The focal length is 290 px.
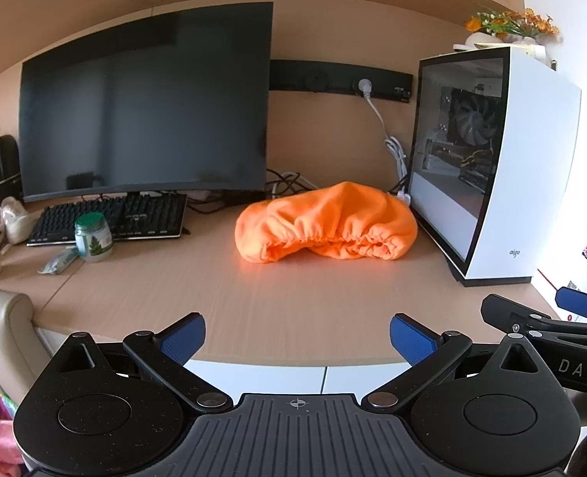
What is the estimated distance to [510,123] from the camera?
14.29 inches

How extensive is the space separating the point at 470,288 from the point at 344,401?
564 millimetres

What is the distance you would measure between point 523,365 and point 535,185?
0.54 metres

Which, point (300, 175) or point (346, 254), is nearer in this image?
point (346, 254)

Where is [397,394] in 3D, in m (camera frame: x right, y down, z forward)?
(0.026, 0.039, 0.062)

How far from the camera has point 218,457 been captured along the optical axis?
0.04 m

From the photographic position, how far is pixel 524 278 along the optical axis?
510 millimetres

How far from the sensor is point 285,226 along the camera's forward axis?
541 millimetres

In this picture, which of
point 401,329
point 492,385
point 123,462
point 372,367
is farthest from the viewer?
point 372,367

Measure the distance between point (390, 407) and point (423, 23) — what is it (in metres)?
0.96

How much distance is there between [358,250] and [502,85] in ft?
1.42

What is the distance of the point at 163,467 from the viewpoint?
0.120 ft

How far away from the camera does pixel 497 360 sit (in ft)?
0.22

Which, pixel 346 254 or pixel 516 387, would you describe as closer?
pixel 516 387

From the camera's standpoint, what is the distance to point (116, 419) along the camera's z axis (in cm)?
4.6

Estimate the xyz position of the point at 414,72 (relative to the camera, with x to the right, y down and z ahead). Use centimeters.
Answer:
(34.8, -49.0, 69.5)

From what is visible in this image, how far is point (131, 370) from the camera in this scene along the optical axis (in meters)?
0.08

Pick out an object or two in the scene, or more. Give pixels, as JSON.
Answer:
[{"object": "glass jar", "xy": [92, 237]}, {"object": "wooden desk", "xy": [257, 299]}, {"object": "white computer case", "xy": [494, 164]}, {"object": "black keyboard", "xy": [110, 218]}, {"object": "dark monitor", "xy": [145, 105]}, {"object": "orange garment", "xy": [326, 224]}]
